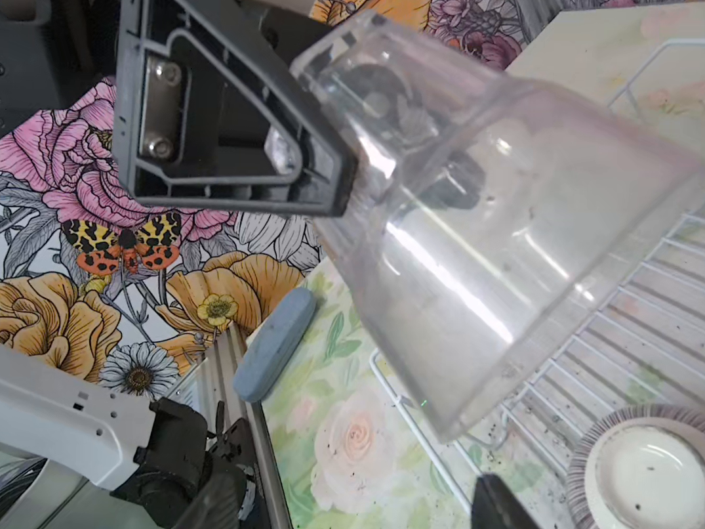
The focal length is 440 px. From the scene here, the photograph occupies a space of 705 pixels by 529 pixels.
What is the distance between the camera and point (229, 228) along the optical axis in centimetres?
69.6

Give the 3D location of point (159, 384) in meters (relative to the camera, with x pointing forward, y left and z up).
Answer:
(0.755, 0.328, -0.188)

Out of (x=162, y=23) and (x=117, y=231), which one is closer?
(x=162, y=23)

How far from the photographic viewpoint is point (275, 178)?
0.374 ft

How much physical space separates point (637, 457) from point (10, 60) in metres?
0.34

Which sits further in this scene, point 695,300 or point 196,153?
point 695,300

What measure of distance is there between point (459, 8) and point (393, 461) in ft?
2.08

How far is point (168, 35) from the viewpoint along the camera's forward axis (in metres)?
0.12

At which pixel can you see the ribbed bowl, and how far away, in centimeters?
[690,505], 20.3 centimeters

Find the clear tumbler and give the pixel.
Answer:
[485, 226]

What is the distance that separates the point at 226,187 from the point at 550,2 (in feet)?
2.60

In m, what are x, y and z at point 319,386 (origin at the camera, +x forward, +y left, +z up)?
(0.532, 0.040, -0.136)

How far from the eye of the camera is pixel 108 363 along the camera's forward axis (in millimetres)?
710

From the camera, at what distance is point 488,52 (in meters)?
0.74

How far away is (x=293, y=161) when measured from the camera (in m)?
0.11

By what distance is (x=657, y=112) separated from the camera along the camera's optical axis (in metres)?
0.45

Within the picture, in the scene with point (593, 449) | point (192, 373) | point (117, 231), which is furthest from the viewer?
point (192, 373)

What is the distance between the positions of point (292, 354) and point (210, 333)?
222 mm

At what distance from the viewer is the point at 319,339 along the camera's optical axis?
1.910ft
